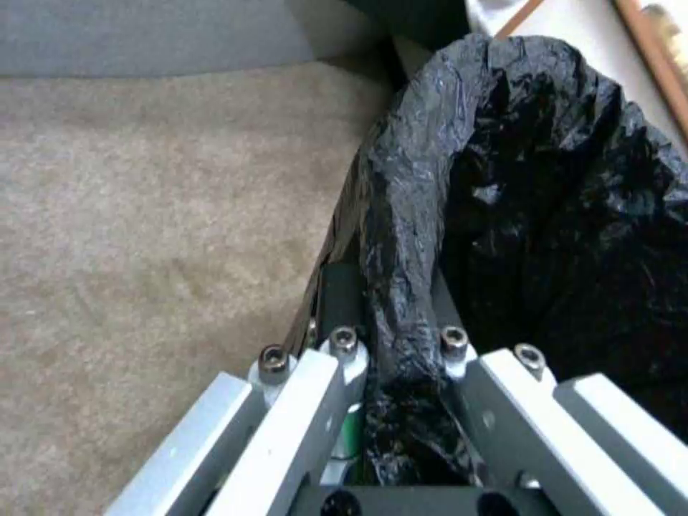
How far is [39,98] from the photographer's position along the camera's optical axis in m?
0.35

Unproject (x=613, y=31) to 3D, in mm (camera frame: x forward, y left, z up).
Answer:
(423, -328, 209)

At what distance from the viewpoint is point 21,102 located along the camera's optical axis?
33.8 cm

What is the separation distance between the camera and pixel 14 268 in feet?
0.97

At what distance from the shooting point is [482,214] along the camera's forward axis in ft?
0.63

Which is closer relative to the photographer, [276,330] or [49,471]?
[49,471]

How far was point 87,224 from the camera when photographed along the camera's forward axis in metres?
0.34

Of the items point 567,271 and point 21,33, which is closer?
point 567,271

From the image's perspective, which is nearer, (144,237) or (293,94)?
(144,237)

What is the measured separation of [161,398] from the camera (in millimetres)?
341

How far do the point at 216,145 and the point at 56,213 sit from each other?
204mm

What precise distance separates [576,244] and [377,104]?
2.445 ft

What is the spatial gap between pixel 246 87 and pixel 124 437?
0.42 meters

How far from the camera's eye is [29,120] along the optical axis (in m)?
0.34

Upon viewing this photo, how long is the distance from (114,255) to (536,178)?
377 mm

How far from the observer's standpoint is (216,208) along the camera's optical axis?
0.46 meters

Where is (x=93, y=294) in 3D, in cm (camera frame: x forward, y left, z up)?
(32.9, 23.9, -2.5)

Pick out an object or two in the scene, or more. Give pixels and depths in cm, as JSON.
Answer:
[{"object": "round low trash bin", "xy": [529, 188], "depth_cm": 18.3}]
